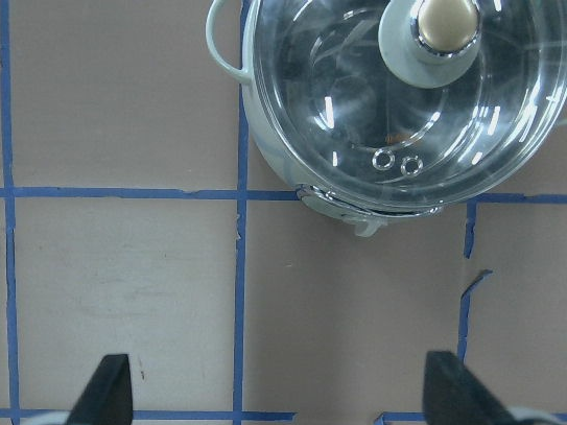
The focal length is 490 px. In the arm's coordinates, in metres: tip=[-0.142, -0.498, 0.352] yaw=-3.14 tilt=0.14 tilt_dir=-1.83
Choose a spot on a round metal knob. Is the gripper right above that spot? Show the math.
Round metal knob: at (445, 24)
Going straight down, the gripper lands at: (248, 262)
Error right in the picture ≈ 0.117 m
Error up in the picture ≈ 0.164 m
Picture right, in the arm's axes = (cos(yaw), sin(yaw)) = (cos(-3.14), sin(-3.14)) = (-1.000, -0.002)
Picture up, in the arm's axes = (-sin(yaw), cos(yaw)) = (0.002, -1.000)
Move = error right * picture right + error up * picture up = 0.117 * (-1.000, -0.002) + 0.164 * (0.002, -1.000) = (-0.117, -0.164) m
Target = tip + move = (-0.142, -0.498) + (-0.117, -0.164) = (-0.259, -0.662) m
Distance to move = sqrt((-0.117)^2 + (-0.164)^2) = 0.201 m
Lined up (within 0.02 m)? 0.201 >= 0.02, so no
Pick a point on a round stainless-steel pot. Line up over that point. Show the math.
Round stainless-steel pot: at (263, 146)
Going straight down, the gripper lands at: (248, 262)
Error right in the picture ≈ 0.012 m
Error up in the picture ≈ 0.107 m
Picture right, in the arm's axes = (cos(yaw), sin(yaw)) = (cos(-3.14), sin(-3.14)) = (-1.000, -0.002)
Picture up, in the arm's axes = (-sin(yaw), cos(yaw)) = (0.002, -1.000)
Move = error right * picture right + error up * picture up = 0.012 * (-1.000, -0.002) + 0.107 * (0.002, -1.000) = (-0.012, -0.107) m
Target = tip + move = (-0.142, -0.498) + (-0.012, -0.107) = (-0.154, -0.605) m
Distance to move = sqrt((-0.012)^2 + (-0.107)^2) = 0.108 m
Lined up before moving (within 0.02 m)? 0.108 >= 0.02, so no
